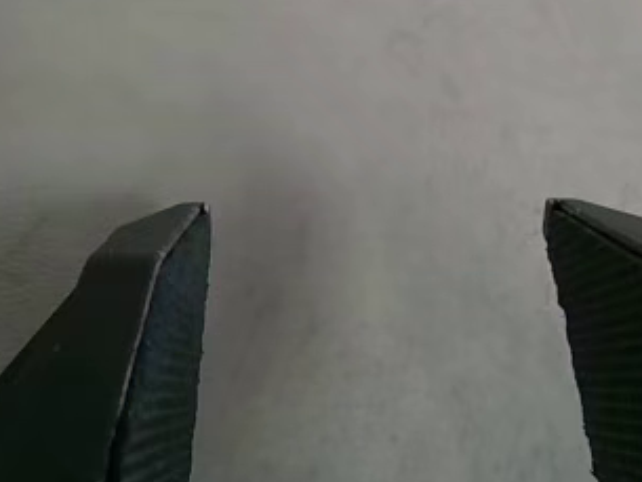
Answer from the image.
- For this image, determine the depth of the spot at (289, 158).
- 13.3 centimeters.
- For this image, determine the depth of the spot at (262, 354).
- 11.6 centimeters.
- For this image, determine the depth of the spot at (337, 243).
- 13.4 centimeters.
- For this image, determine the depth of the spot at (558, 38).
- 21.8 centimeters.
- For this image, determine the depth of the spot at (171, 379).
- 8.6 centimeters.
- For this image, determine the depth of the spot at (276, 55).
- 13.8 centimeters.
